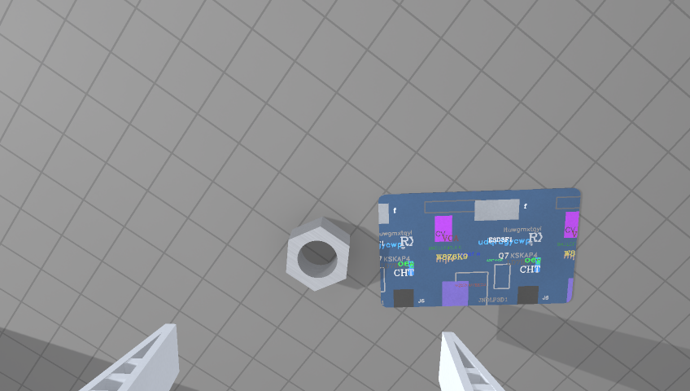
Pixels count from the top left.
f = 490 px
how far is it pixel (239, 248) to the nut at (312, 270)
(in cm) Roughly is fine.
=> 4 centimeters
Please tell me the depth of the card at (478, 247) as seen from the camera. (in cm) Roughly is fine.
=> 22 centimeters
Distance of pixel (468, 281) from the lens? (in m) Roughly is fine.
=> 0.22 meters
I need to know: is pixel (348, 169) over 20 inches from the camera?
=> No
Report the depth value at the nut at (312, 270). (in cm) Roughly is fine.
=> 22 centimeters
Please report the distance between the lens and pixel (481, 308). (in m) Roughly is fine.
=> 0.23 meters
